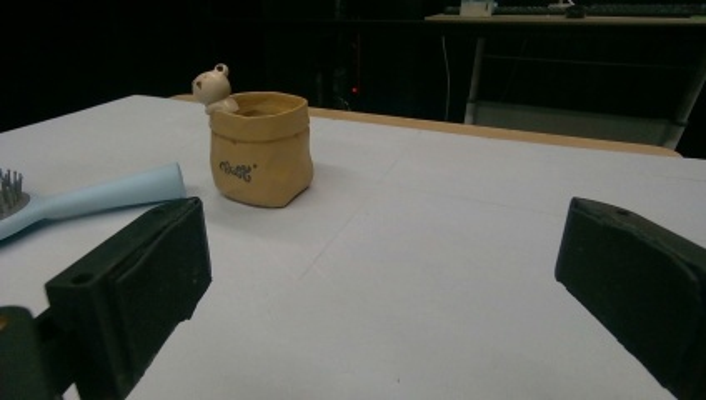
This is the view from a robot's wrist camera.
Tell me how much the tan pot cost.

I can't tell the pot's price from the photo.

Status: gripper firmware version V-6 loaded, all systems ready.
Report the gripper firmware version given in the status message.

The gripper firmware version is V-6.

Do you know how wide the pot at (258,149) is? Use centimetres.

7.7

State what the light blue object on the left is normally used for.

Brushing hair

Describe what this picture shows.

A tan sack-shaped pot with a small bear figure on its rim stands on a white-covered table beside a light blue brush, with two dark gripper jaws in the foreground.

